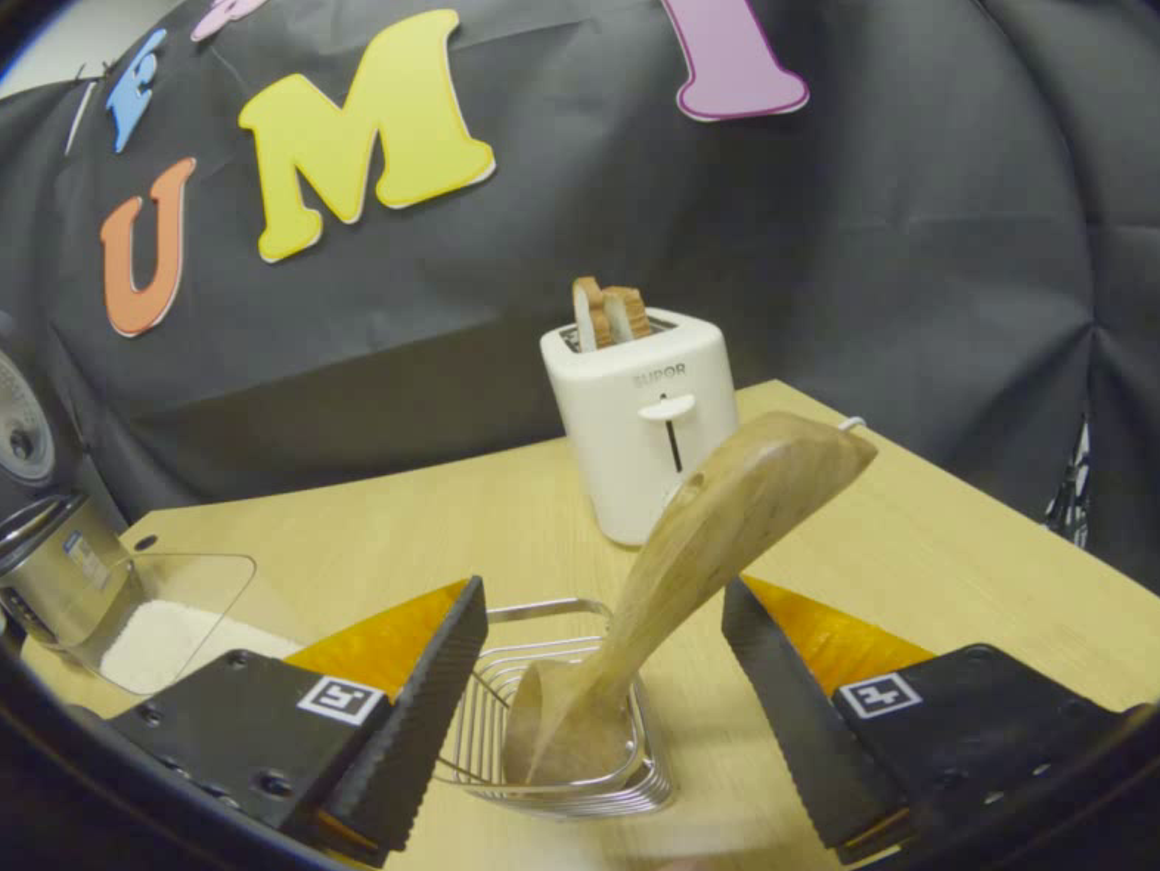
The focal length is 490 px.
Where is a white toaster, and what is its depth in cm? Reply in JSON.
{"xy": [644, 391], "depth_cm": 29.9}
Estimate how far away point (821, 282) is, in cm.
49.4
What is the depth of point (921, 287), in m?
0.45
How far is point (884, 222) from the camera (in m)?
0.44
